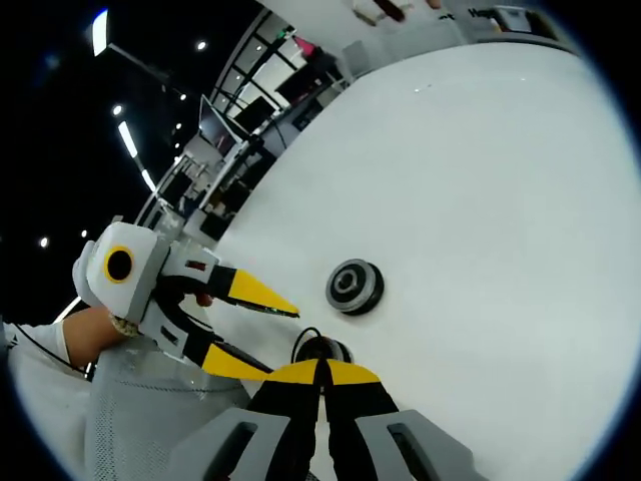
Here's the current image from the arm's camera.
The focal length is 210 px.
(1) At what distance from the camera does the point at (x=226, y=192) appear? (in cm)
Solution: 343.4 centimetres
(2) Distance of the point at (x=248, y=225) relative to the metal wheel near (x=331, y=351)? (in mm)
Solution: 370 millimetres
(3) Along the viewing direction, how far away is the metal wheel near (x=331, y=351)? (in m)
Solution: 0.129 metres
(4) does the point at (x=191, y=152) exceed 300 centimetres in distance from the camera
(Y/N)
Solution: Y
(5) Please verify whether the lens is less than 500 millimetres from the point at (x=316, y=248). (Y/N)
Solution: Y
